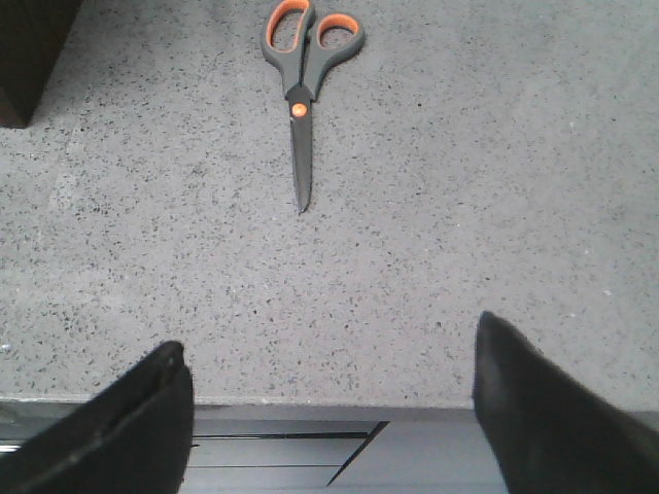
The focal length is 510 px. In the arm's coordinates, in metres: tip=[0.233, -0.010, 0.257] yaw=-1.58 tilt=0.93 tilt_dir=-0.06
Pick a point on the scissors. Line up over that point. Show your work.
Scissors: pixel (303, 76)
Spot straight below the gripper: (319, 472)
Error right in the picture ≈ -0.012 m
Error up in the picture ≈ 0.263 m
Picture right, in the arm's axes = (cos(yaw), sin(yaw)) = (cos(-1.58), sin(-1.58)) = (-0.009, -1.000)
Picture up, in the arm's axes = (-sin(yaw), cos(yaw)) = (1.000, -0.009)
Move = error right · picture right + error up · picture up = -0.012 · (-0.009, -1.000) + 0.263 · (1.000, -0.009) = (0.263, 0.010) m
Goal = tip + move = (0.233, -0.010) + (0.263, 0.010) = (0.496, 0.000) m
Length of the move = √(0.263² + 0.010²) = 0.263 m
Lined up before the move (within 0.02 m)? 0.263 ≥ 0.02, so no
